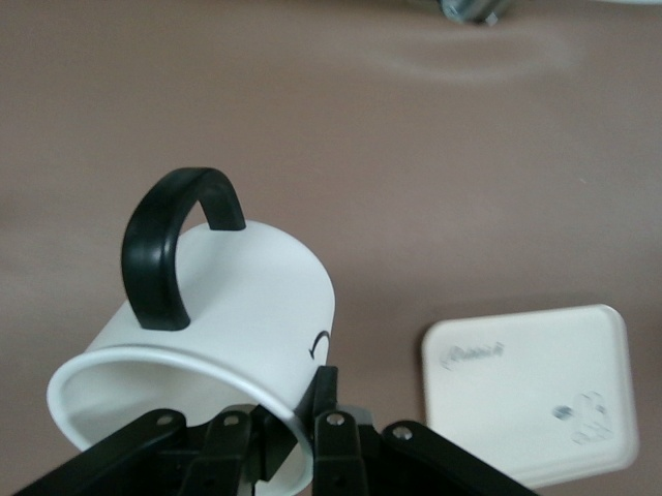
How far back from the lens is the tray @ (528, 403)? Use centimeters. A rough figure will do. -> Looks like 52 cm.
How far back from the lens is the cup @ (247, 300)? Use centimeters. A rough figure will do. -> Looks like 14 cm.
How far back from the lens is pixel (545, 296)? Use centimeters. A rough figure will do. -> Looks like 55 cm.
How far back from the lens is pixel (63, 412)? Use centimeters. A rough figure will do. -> Looks like 14 cm.
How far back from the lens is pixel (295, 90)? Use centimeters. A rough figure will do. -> Looks like 49 cm.
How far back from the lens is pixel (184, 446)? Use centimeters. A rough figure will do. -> Looks like 10 cm.
